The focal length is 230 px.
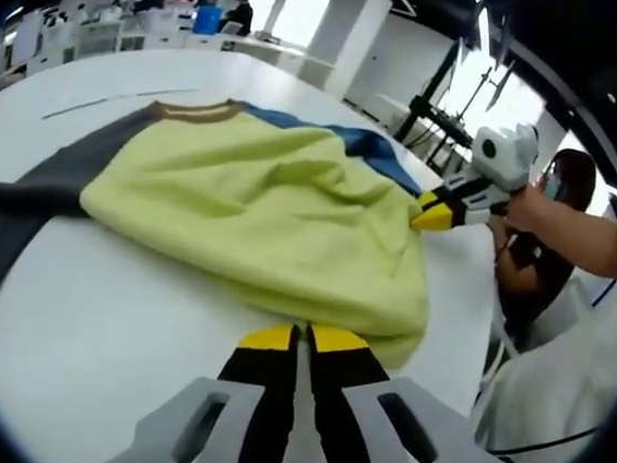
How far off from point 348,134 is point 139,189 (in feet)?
1.09

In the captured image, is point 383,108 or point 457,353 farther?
point 383,108

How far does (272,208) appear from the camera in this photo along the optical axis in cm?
18.4

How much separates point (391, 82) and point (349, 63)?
0.97 metres

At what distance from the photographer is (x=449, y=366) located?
5.95 inches

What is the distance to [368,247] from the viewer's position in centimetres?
19.6

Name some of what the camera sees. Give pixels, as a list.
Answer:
- white table (97, 320)

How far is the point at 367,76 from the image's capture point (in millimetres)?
3992

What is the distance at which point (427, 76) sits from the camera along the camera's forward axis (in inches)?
129.32

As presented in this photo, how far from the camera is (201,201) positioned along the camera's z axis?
0.499 ft

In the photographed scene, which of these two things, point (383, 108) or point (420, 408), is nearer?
point (420, 408)

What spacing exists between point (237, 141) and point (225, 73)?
0.40 meters

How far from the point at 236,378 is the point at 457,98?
485.0 cm

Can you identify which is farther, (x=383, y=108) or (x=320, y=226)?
(x=383, y=108)

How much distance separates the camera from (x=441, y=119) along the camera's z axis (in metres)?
0.55

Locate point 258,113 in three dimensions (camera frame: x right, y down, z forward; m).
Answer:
(-0.073, -0.175, 0.306)

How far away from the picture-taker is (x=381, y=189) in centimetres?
24.3

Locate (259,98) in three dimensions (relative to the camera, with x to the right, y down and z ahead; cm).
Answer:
(-9.0, -24.7, 37.5)
